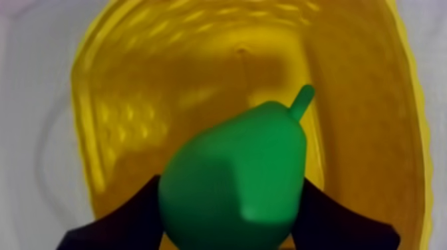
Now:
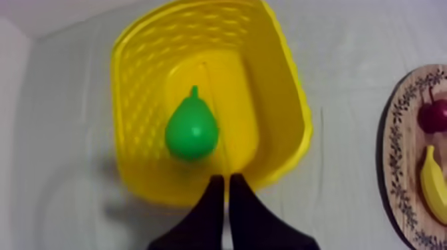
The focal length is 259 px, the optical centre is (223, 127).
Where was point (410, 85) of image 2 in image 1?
out of view
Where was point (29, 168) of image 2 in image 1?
[26, 182]
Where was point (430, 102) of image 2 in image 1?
out of view
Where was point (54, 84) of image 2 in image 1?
[37, 75]
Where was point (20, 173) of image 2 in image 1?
[18, 186]
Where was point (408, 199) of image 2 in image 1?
out of view
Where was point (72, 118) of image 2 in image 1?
[61, 124]
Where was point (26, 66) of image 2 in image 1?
[7, 51]
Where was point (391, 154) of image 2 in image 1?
out of view
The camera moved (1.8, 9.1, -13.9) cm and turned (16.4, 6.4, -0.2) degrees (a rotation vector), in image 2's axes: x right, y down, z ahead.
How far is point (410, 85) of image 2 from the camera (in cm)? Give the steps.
Same point in image 1: out of view, so can't triangulate
Estimated depth ~ 31.9 cm
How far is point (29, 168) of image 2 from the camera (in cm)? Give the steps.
Same point in image 1: (26, 182)
Lens distortion: too large to triangulate
Estimated depth ~ 38.3 cm
